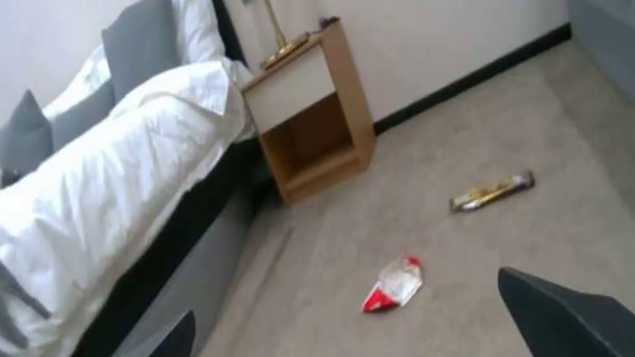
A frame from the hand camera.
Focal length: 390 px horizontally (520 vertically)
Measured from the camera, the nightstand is 1.52 m away.
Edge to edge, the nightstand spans 0.48 m.
